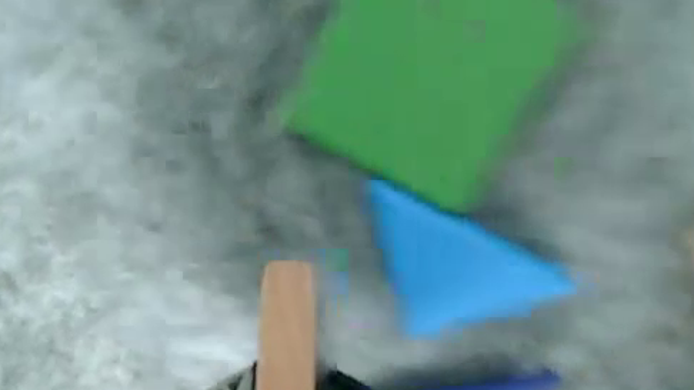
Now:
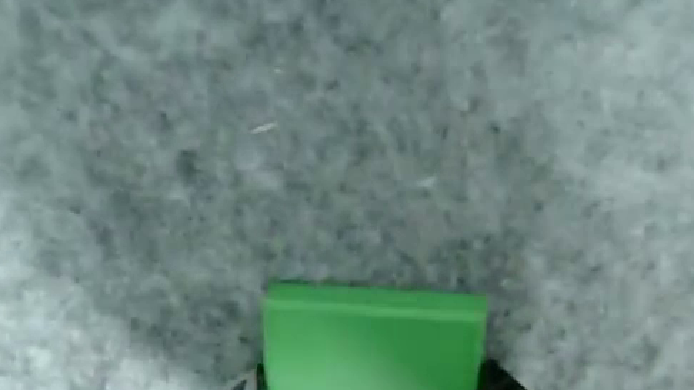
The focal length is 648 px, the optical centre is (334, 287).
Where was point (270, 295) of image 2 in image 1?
moved
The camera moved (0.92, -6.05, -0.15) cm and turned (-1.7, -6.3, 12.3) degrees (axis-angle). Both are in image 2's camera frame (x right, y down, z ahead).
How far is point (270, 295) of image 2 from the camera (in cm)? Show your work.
Same point in image 1: it moved, so can't triangulate
Depth by eye ≈ 11.4 cm
